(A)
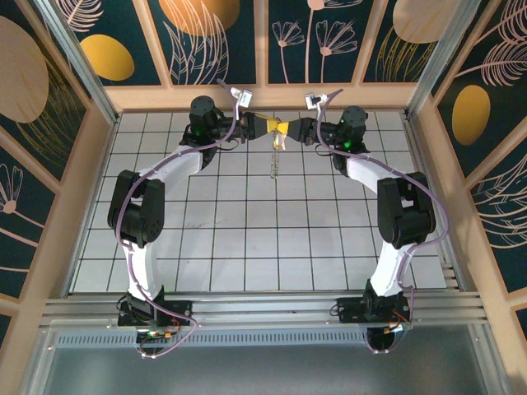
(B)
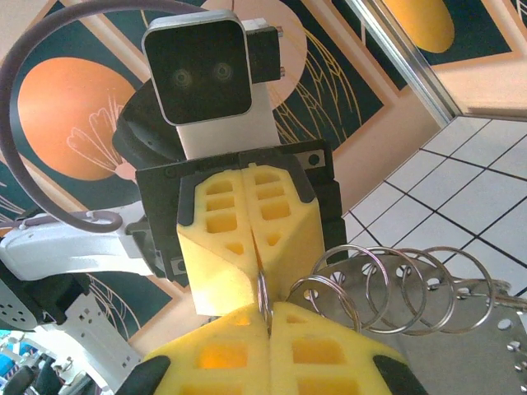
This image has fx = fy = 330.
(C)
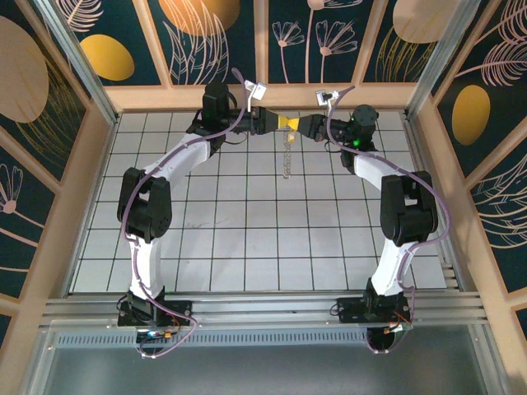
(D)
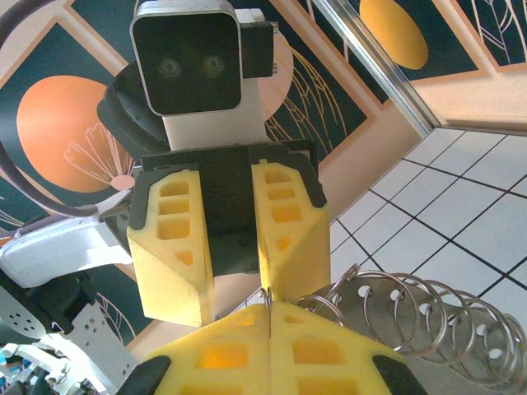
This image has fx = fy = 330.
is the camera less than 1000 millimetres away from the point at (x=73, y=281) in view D yes
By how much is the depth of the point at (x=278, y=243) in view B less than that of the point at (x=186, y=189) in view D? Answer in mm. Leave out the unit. 34
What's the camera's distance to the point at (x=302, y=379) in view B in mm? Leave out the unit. 57
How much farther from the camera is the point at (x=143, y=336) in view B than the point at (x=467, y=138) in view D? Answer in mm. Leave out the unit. 272
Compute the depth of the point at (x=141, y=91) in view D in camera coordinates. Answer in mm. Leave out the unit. 209
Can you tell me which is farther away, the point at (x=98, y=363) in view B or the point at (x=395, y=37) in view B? point at (x=395, y=37) in view B
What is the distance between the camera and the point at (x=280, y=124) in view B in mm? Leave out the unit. 731
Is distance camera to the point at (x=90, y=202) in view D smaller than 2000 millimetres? yes
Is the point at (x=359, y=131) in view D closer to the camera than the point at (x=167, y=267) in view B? no
